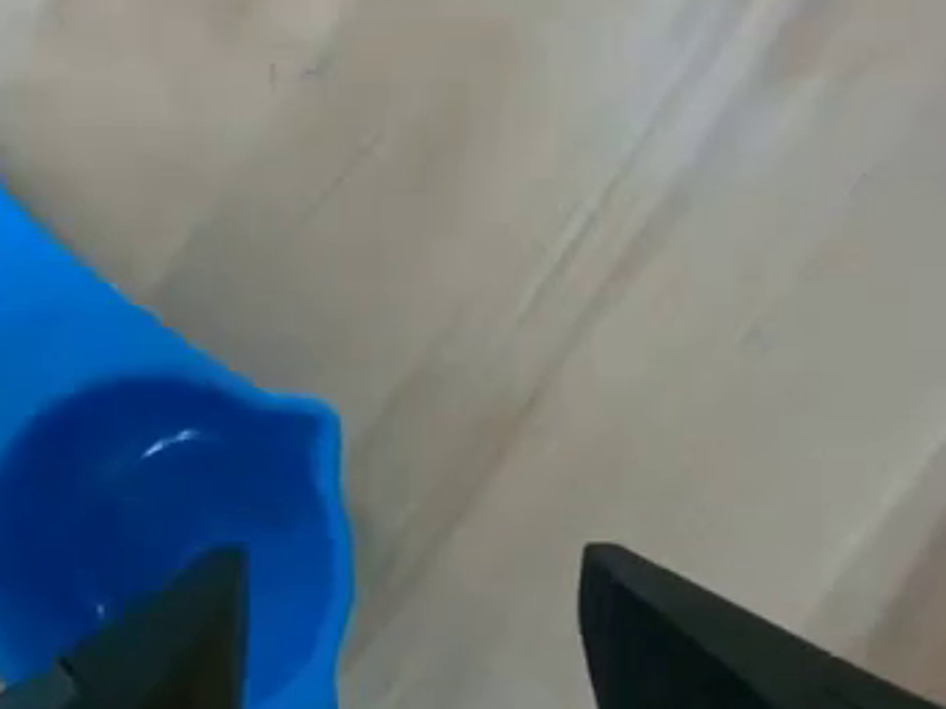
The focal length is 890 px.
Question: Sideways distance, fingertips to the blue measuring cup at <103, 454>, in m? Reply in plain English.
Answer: Taken left-right from the claw, the blue measuring cup at <103, 454> is located 0.051 m to the left.

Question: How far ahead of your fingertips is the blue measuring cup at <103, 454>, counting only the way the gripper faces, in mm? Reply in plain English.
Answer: To be level with the blue measuring cup at <103, 454>, the gripper must still advance 43 mm.

